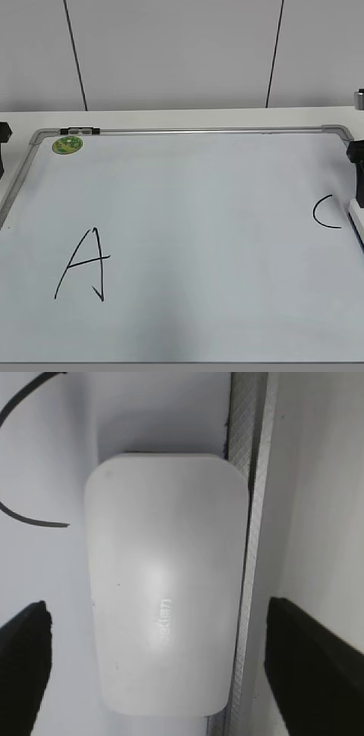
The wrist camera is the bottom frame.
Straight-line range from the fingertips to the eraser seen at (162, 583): 3 cm.
